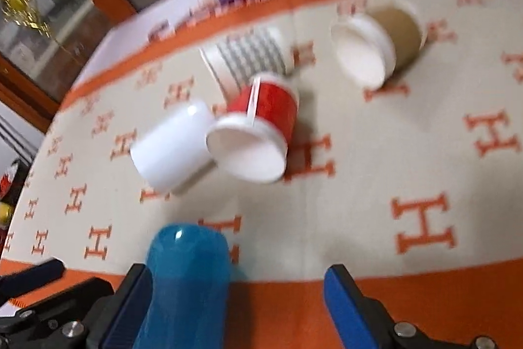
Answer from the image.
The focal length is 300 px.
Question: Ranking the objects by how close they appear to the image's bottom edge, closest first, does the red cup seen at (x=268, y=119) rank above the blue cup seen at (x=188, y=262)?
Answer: No.

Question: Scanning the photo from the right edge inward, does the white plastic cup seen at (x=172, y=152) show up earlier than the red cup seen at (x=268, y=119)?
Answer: No.

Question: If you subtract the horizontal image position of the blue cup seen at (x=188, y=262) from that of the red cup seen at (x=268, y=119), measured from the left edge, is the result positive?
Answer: Yes.

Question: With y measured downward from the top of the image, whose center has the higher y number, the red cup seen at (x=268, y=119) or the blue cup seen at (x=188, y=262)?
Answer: The blue cup.

